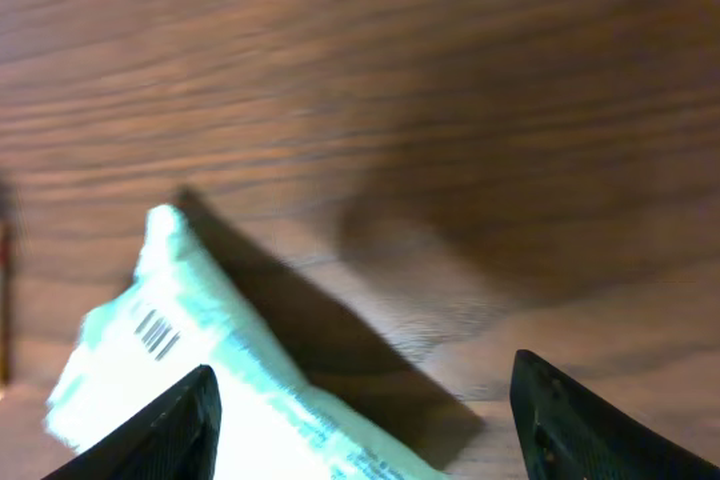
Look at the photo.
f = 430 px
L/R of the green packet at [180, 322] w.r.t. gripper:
left
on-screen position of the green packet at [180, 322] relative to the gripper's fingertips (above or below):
above
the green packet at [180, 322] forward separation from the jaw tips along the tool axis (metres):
0.031
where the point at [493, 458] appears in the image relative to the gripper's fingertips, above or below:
below
